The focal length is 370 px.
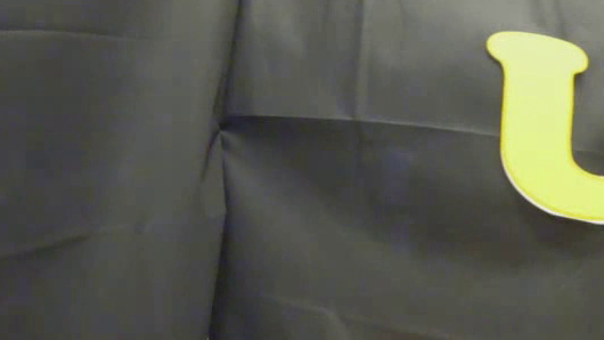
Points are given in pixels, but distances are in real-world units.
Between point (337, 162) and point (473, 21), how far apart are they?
15.15 inches

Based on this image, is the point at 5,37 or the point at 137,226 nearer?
the point at 5,37

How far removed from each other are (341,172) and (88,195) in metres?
0.438

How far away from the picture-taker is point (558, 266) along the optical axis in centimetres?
46.8

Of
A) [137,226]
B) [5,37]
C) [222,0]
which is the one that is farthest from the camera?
[222,0]

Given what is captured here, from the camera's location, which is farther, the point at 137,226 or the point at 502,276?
the point at 137,226

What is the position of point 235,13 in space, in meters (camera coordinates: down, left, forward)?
(-0.386, 0.131, 0.706)

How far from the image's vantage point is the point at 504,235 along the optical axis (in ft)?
1.691

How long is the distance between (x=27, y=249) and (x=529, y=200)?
0.806 m

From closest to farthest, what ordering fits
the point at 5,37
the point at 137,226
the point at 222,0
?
the point at 5,37 < the point at 137,226 < the point at 222,0

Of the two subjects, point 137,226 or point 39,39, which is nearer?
point 39,39

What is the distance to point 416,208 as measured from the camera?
0.583m

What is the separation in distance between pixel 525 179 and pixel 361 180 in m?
0.282

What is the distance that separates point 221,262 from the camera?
0.771m

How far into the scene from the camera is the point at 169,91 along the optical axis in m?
0.620

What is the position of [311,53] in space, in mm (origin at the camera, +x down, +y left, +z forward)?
(-254, -22, 662)

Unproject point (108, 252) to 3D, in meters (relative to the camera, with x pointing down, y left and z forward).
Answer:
(0.155, 0.335, 0.551)

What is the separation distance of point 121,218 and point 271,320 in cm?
40.1

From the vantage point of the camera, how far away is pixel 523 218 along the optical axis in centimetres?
50.2

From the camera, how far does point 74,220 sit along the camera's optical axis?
0.506m

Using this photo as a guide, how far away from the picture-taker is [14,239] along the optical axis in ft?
1.407

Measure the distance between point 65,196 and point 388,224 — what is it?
21.35 inches

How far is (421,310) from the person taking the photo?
22.66 inches
